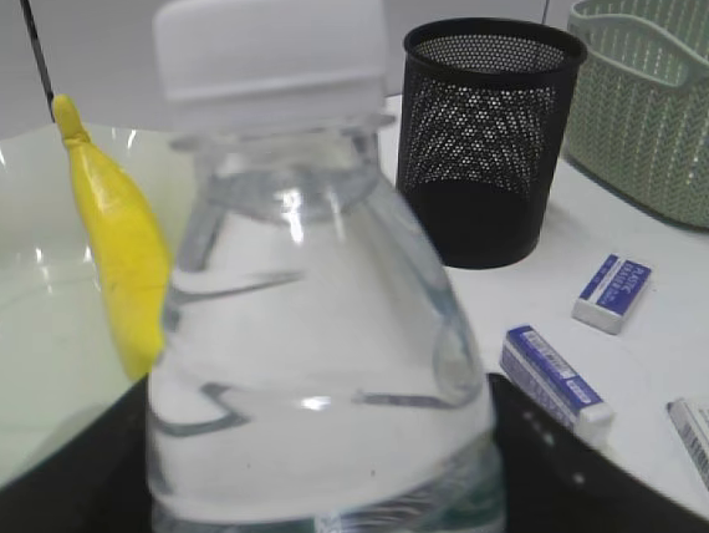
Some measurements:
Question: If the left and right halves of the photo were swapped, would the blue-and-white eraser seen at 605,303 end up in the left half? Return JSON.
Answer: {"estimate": "yes"}

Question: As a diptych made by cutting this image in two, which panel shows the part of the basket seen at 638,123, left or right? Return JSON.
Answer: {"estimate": "right"}

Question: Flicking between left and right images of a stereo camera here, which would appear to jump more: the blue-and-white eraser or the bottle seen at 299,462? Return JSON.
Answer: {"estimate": "the bottle"}

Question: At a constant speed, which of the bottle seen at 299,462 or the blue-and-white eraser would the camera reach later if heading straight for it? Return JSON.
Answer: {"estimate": "the blue-and-white eraser"}

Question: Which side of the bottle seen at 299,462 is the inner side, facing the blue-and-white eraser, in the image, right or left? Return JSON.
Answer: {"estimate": "right"}

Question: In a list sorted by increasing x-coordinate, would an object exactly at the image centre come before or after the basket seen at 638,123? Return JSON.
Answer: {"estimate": "before"}

